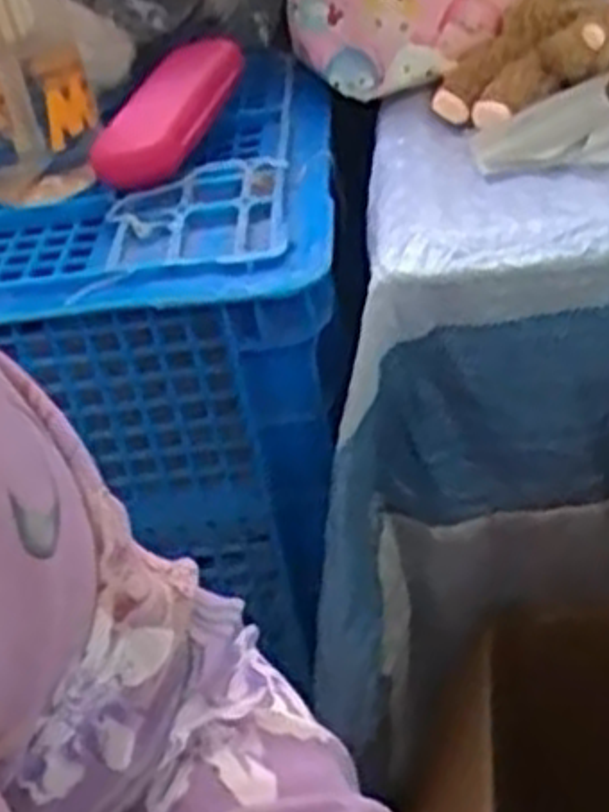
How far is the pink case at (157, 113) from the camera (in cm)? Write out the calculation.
Edge pixels: (234, 41), (109, 187)
Actual size: about 11.0 cm
Size in pixels = sqrt((234 - 109)^2 + (187 - 41)^2) = 192 px
Focal length: about 1260 px
Distance = focal length * actual size / size in pixels = 1260 * 11.0 / 192 = 72.2 cm
